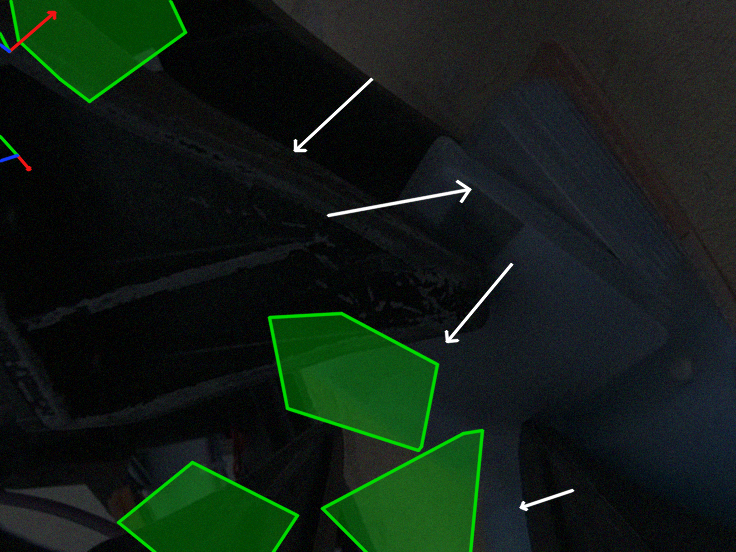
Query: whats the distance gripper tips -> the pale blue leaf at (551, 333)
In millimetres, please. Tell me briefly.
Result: My estimate: 42 mm.
